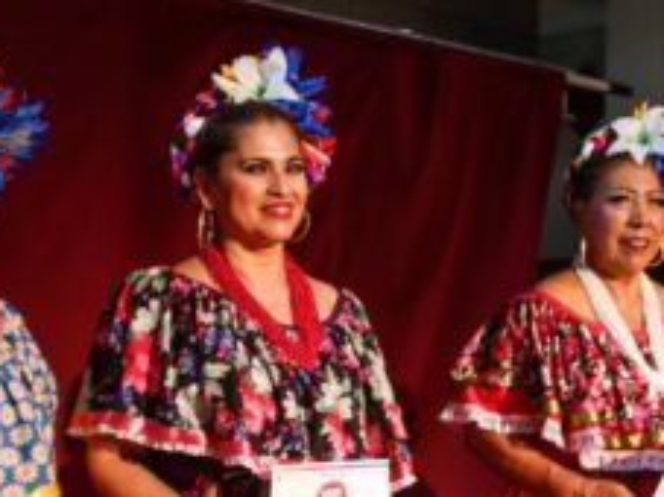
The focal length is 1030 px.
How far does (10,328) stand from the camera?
5.21ft

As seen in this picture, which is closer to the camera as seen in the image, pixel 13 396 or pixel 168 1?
pixel 13 396

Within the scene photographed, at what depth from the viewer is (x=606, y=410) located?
6.33 ft

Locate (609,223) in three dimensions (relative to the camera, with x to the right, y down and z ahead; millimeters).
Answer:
(579, -52, 2097)

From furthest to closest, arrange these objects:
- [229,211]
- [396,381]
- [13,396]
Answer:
1. [396,381]
2. [229,211]
3. [13,396]

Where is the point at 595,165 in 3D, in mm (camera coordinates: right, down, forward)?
(561, -177, 2156)

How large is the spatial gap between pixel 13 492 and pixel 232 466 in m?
0.32

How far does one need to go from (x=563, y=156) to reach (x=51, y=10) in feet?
21.8

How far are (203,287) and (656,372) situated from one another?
912 millimetres

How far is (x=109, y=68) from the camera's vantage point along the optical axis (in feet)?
10.4

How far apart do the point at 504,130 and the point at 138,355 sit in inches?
102

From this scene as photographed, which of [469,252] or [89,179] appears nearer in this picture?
[89,179]

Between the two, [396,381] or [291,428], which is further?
[396,381]

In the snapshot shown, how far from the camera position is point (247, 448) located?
1589mm

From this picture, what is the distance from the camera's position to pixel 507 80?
3.95 m

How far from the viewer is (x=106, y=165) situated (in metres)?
3.18

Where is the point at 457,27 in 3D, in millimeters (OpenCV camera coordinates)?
(1120, -1921, 9114)

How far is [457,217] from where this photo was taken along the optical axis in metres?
3.82

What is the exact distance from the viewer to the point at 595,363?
77.3 inches

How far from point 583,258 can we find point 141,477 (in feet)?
3.46

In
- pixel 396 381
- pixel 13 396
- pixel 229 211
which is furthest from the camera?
pixel 396 381

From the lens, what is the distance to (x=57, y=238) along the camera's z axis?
309 centimetres

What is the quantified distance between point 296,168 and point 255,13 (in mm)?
1678
